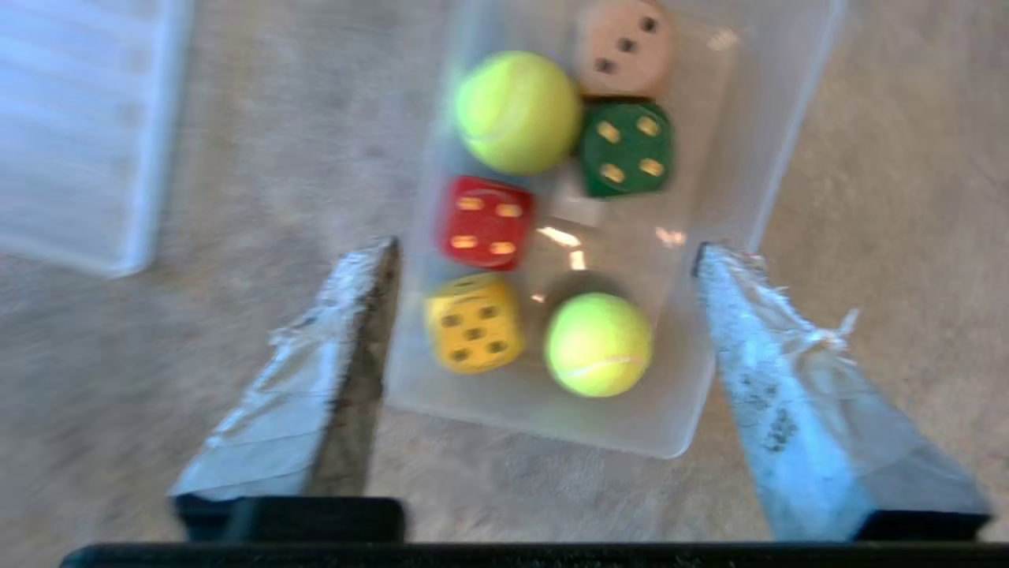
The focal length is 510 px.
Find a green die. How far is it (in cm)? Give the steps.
Location: (627, 147)
Opposite edges: (575, 148), (674, 148)
Size in pixels = 674 - 575 = 99 px
True size ≈ 5.6 cm
Distance = focal length × true size / size in pixels = 510 × 5.6 / 99 = 28.8 cm
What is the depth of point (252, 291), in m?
0.353
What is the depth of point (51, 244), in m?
0.344
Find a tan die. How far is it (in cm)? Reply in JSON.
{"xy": [625, 48], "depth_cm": 27.6}
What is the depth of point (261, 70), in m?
0.325
